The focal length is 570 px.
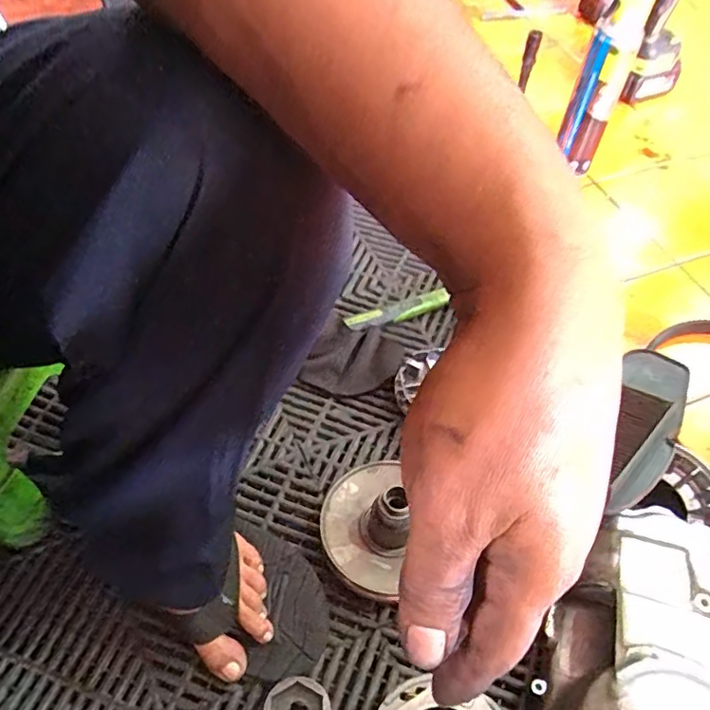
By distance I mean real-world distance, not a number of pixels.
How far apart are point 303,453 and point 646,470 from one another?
0.339 m

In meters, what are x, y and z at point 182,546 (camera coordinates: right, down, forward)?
(-0.135, 0.153, 0.428)

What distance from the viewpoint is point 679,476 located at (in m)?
0.549

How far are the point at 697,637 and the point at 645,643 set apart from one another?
4.5 cm

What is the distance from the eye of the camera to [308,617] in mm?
473

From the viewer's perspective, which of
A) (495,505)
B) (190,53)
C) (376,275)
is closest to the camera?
(495,505)

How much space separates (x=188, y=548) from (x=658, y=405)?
0.450 m

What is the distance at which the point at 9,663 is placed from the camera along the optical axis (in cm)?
46.5

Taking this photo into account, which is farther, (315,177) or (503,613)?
(315,177)

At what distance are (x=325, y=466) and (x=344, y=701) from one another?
0.759ft

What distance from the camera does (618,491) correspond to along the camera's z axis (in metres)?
0.477

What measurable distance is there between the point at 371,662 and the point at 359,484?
167 millimetres

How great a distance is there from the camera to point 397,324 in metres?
0.719

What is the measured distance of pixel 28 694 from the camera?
1.479ft

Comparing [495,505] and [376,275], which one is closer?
[495,505]

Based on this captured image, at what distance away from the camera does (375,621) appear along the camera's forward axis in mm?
494

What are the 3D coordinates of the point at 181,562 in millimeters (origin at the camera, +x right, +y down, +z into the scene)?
(-140, 170, 440)

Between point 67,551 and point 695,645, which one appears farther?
point 67,551

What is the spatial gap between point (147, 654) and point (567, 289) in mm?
493

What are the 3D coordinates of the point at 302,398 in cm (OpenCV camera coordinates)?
(-6.0, 5.6, 65.8)

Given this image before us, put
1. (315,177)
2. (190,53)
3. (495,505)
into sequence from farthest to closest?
1. (315,177)
2. (190,53)
3. (495,505)

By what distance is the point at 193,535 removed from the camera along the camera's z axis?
42.0cm

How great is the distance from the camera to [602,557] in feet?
1.531
